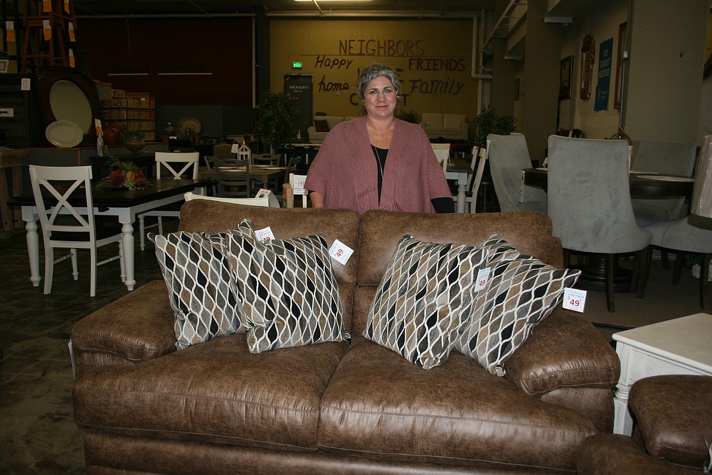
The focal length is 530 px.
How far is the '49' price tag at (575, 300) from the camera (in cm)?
174.1
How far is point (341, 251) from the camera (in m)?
2.207
